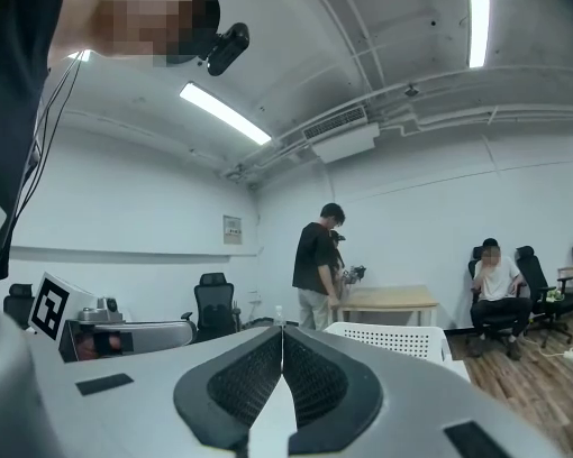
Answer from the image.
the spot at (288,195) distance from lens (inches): 135.5
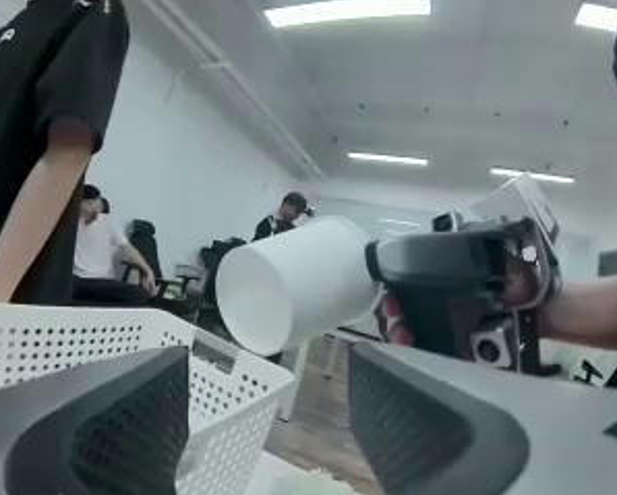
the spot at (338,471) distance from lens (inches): 66.5
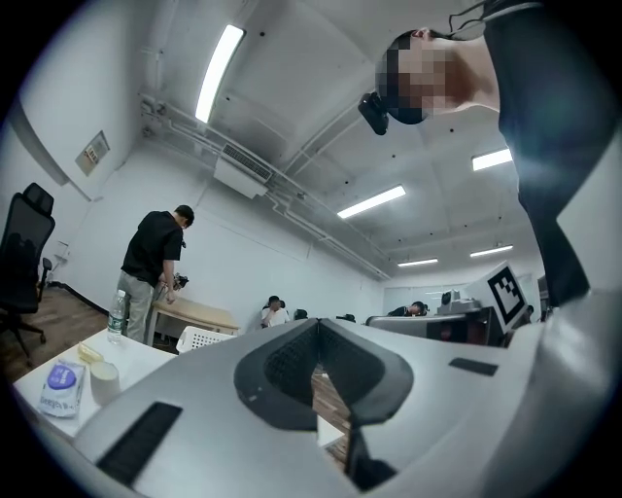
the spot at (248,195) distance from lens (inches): 102.2
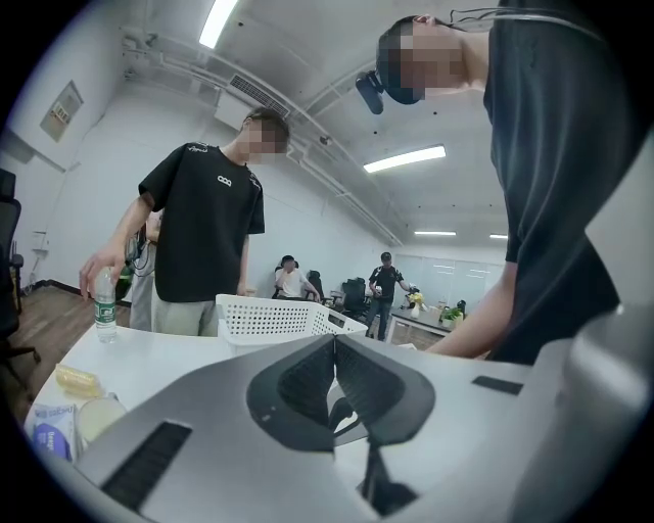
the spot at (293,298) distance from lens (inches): 90.8
